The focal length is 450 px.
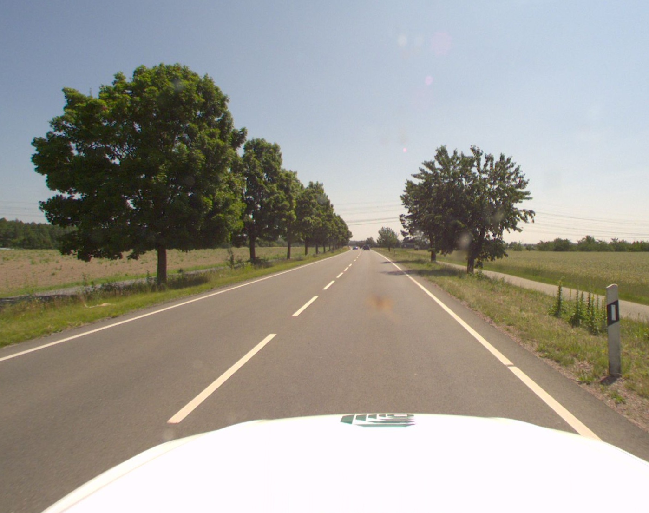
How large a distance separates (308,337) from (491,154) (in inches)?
786

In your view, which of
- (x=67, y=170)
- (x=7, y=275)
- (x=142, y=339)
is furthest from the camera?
(x=7, y=275)

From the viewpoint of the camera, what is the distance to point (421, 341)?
6.96 m

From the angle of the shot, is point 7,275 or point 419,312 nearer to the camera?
point 419,312

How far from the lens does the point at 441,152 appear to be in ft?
87.6

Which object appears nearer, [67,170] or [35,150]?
[35,150]

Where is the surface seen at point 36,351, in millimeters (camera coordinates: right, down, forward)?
(-4226, 1377, 7248)

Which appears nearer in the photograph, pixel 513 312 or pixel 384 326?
pixel 384 326

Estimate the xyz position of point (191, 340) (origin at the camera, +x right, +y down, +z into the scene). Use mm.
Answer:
(-2146, 1361, 7744)

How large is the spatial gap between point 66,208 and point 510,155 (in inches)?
859

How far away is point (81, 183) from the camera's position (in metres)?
18.0

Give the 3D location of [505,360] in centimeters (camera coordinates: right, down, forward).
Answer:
(235, 133, 563)

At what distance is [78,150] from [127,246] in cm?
489

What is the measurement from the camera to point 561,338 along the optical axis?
22.1 feet

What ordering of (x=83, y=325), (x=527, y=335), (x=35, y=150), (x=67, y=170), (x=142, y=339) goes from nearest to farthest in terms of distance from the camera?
1. (x=527, y=335)
2. (x=142, y=339)
3. (x=83, y=325)
4. (x=35, y=150)
5. (x=67, y=170)

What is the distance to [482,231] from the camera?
85.1 feet

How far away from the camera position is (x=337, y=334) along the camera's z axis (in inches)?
309

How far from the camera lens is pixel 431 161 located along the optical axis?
94.3 ft

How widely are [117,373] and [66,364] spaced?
110 centimetres

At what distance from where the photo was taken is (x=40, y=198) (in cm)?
1873

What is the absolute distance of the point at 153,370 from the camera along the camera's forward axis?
19.3ft

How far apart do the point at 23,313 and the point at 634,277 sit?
2378 cm

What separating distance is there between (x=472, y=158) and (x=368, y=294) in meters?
14.8
